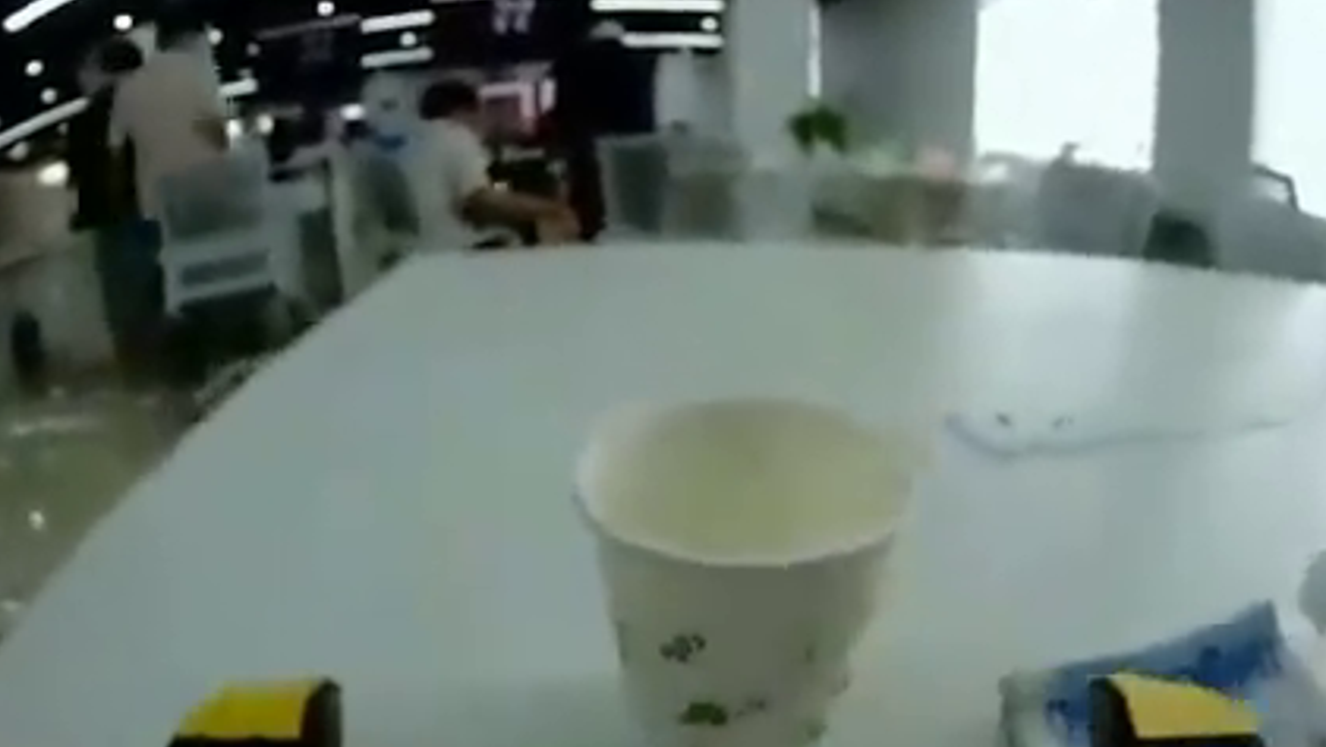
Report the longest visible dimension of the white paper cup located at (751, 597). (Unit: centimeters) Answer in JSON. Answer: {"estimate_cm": 8.3}
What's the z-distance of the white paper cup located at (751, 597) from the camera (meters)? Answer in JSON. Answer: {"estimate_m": 0.115}
